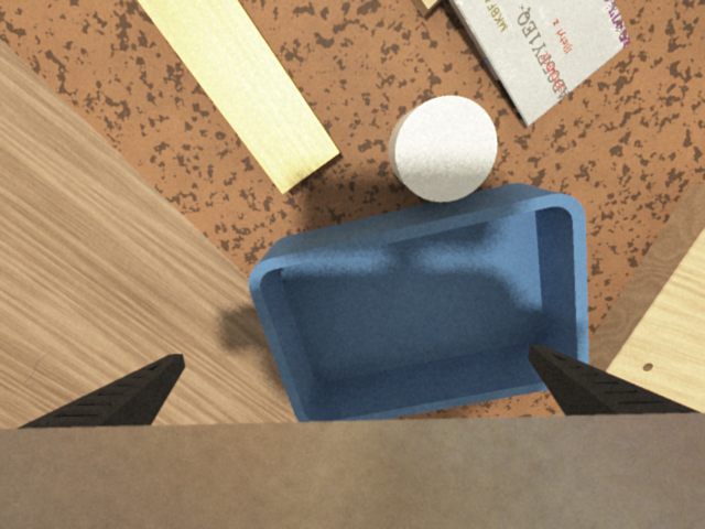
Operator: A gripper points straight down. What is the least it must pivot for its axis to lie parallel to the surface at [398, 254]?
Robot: 90 degrees
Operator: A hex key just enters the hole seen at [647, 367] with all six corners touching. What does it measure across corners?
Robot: 0.004 metres
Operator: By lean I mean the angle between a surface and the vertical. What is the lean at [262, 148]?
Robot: 90 degrees
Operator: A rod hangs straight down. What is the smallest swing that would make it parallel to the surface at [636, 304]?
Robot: 0 degrees
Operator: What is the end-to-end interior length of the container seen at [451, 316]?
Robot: 0.107 metres
